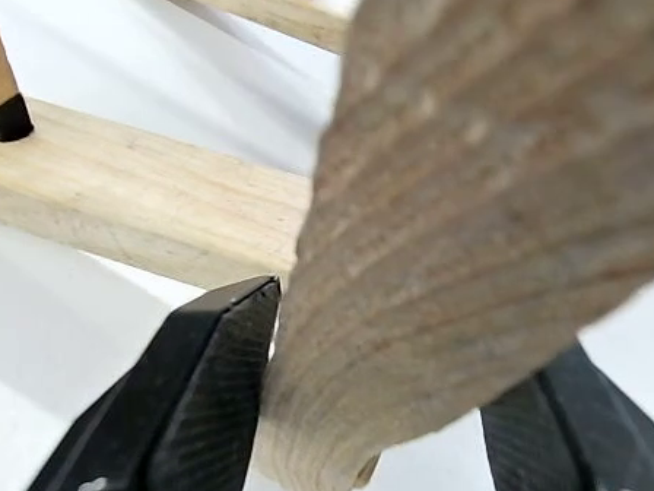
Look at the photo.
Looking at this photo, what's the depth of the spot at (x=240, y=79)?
24.8 cm
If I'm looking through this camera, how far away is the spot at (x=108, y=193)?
13.7 cm
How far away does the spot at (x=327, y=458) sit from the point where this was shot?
8.4 cm
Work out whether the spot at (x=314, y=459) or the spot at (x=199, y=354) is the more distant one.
the spot at (x=314, y=459)
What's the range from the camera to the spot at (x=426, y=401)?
6.2 cm
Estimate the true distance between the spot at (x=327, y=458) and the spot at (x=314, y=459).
0.4 cm
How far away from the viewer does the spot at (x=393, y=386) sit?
6.3 cm
